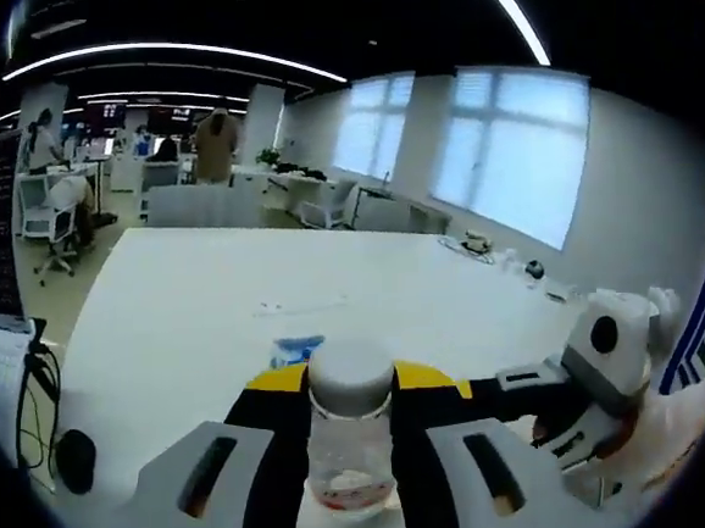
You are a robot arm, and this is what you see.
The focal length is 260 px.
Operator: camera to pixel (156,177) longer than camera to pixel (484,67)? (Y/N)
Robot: N.
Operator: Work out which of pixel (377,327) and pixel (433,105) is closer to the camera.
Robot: Pixel (377,327).
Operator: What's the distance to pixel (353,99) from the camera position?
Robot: 3.98 meters.
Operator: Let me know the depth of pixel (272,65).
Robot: 3.81 meters.
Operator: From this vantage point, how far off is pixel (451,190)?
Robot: 2.69 meters.
